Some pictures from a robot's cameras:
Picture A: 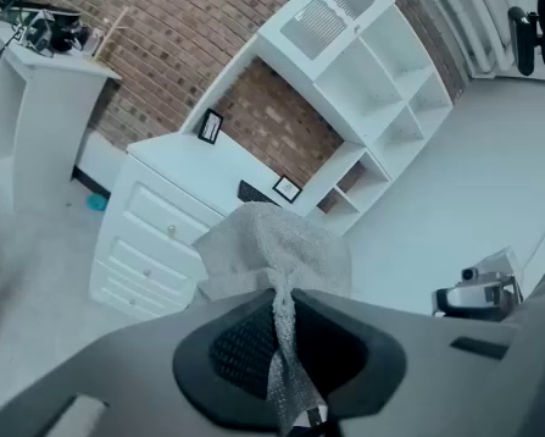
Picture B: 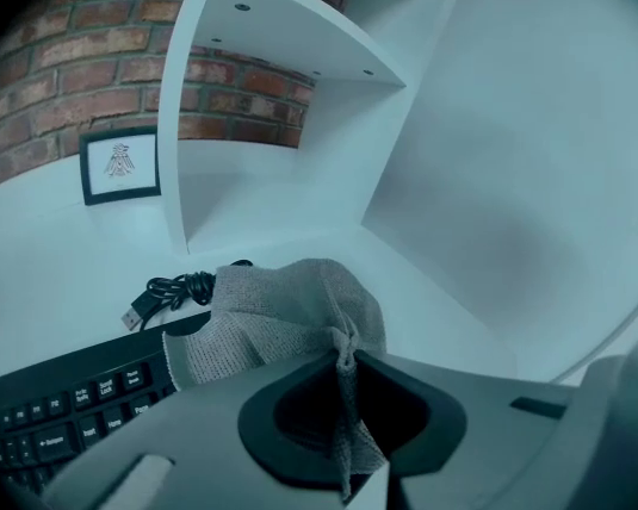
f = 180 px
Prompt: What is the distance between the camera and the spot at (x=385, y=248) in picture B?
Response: About 299 millimeters.

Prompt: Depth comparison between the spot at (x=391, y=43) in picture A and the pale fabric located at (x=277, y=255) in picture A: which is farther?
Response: The spot at (x=391, y=43) in picture A.

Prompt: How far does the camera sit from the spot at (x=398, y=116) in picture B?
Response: About 223 millimeters.

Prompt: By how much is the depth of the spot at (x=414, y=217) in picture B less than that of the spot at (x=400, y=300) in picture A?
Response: 419 millimeters.

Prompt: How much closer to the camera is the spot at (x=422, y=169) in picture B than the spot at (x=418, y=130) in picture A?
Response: 557 millimeters.

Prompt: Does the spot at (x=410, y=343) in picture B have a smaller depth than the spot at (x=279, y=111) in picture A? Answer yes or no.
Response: Yes.

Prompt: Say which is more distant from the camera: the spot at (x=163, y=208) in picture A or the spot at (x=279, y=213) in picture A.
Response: The spot at (x=163, y=208) in picture A.

